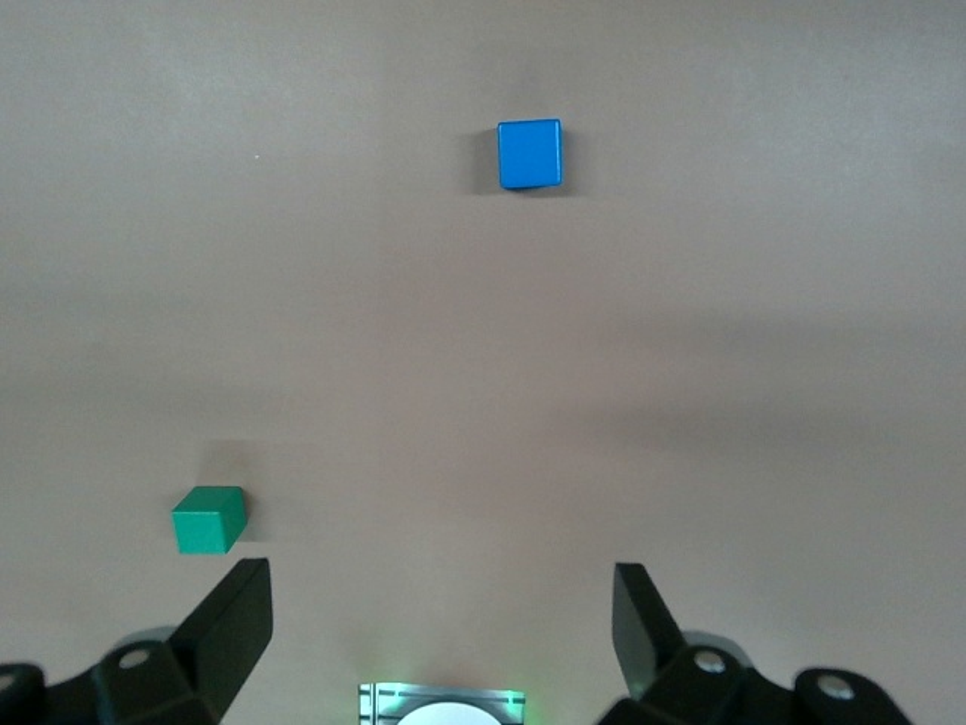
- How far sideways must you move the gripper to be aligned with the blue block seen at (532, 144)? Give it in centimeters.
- 4.9 centimeters to the right.
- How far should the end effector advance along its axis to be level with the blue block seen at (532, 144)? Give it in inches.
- 12.5 inches.
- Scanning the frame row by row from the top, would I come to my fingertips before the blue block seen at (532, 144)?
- No.
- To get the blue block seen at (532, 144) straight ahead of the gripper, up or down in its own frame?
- Up.
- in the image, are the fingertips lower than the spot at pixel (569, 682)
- No.
